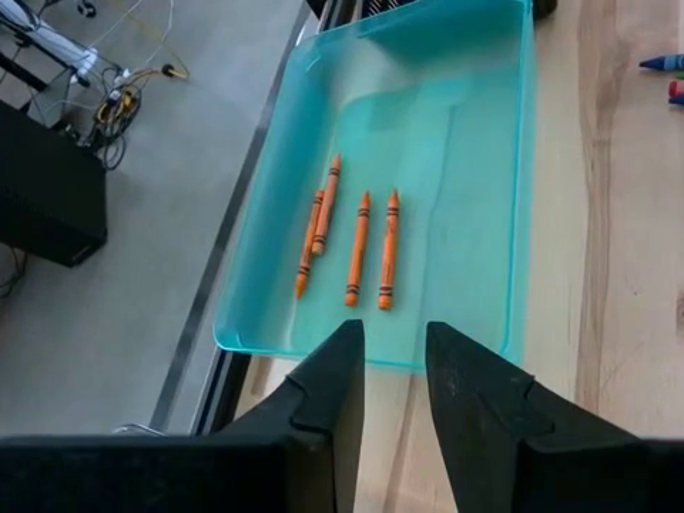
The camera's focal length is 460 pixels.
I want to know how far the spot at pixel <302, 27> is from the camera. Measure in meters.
2.06 m.
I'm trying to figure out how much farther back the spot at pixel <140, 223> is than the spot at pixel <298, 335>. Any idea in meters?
1.78 m.
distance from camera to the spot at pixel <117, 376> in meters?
1.79 m.
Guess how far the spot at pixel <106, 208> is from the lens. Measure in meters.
2.33 m.
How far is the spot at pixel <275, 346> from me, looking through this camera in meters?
0.34 m.
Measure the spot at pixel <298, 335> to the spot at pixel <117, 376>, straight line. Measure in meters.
1.72 m.
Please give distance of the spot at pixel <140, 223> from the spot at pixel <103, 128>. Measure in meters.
0.88 m.
